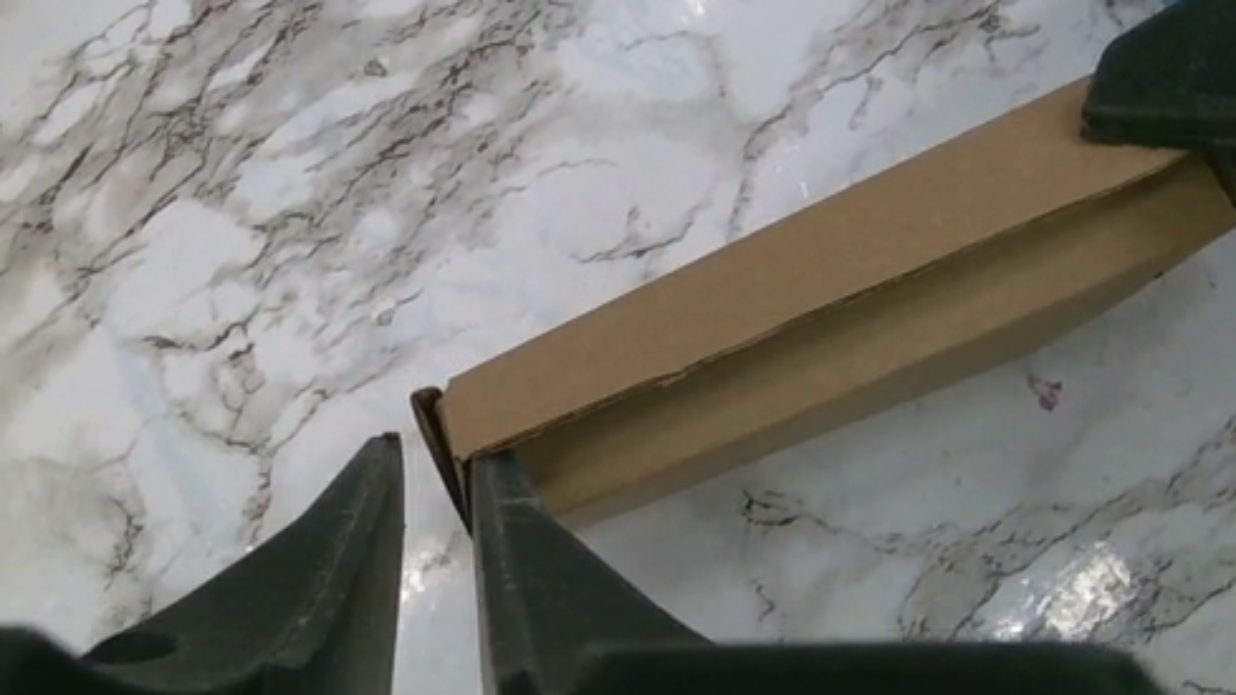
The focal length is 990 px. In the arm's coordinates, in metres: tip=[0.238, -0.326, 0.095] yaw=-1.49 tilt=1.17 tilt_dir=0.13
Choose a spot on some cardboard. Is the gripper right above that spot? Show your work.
Cardboard: at (926, 276)
Going straight down, the gripper lands at: (489, 525)
Error right in the image ≈ 0.077 m
Error up in the image ≈ 0.030 m
Image right, in the arm's axes = (cos(yaw), sin(yaw)) = (cos(-1.49), sin(-1.49)) = (0.081, -0.997)
Image up, in the arm's axes = (-sin(yaw), cos(yaw)) = (0.997, 0.081)
Move = error right × image right + error up × image up = 0.077 × (0.081, -0.997) + 0.030 × (0.997, 0.081) = (0.036, -0.074) m
Goal = tip + move = (0.238, -0.326) + (0.036, -0.074) = (0.274, -0.400) m
Distance to move = √(0.036² + (-0.074)²) = 0.082 m
Lined up (within 0.02 m)? 0.082 ≥ 0.02, so no
